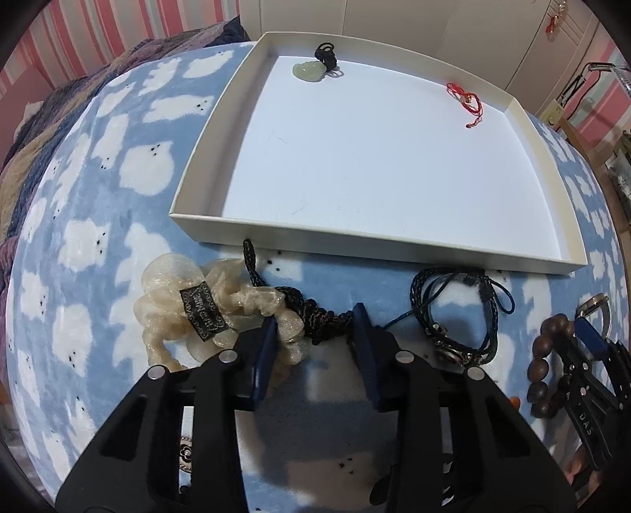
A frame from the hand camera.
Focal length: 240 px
Tell me the distance between the camera and the spot at 249,367.
The camera is 7.2cm from the spot at 249,367.
What's the depth of the spot at 429,188 in this frame?
Estimated at 16.0cm.
is the spot at 320,313 closer than 7cm to the camera
No.
Depth comparison between the spot at 236,76 and the spot at 191,218: which is farther?
It's the spot at 236,76.
What's the extra depth of the spot at 209,111 beyond the spot at 197,356?
Around 7.0cm deeper.
